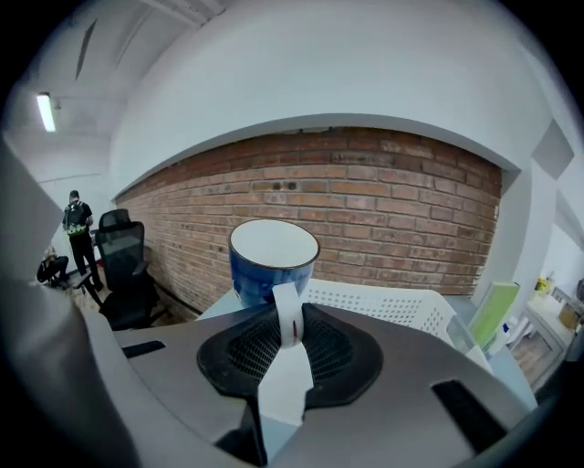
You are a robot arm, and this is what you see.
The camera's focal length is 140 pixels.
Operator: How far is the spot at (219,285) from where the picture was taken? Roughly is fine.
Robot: Approx. 934 mm
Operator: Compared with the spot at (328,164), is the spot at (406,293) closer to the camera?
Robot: Yes
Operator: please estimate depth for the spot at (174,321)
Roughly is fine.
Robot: Approx. 1115 mm
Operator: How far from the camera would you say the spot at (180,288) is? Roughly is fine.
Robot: Approx. 1225 mm
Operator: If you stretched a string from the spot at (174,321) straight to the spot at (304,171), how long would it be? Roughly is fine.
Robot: Approx. 1921 mm
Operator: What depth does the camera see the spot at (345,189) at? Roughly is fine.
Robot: Approx. 521 mm
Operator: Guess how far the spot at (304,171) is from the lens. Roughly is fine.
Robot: Approx. 550 mm
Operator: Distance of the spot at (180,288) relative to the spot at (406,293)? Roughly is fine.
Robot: Approx. 1846 mm
